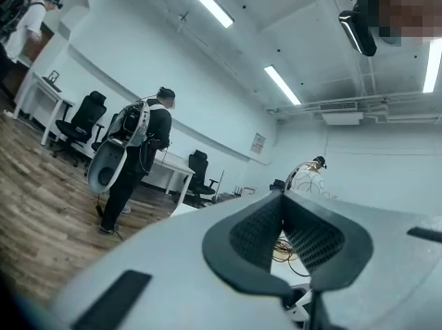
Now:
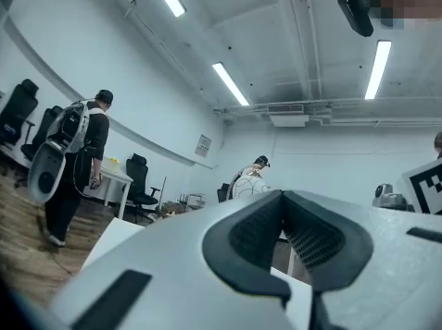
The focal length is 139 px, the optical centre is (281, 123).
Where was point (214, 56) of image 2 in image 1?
[265, 60]
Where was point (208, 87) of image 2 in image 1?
[261, 89]
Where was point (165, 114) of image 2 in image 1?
[223, 115]
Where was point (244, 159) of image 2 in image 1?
[296, 157]
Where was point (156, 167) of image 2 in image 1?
[215, 162]
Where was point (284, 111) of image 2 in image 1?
[337, 109]
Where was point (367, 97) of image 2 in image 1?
[425, 90]
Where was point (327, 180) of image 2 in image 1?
[381, 182]
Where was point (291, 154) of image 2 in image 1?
[344, 153]
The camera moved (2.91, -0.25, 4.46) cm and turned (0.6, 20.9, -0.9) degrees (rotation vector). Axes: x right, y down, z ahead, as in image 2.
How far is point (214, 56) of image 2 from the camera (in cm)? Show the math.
Match in image 1: (265, 60)
Lens distortion: too large to triangulate
Depth ≈ 253.5 cm
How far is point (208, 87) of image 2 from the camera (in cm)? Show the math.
Match in image 1: (261, 89)
Lens distortion: too large to triangulate
Depth ≈ 314.7 cm
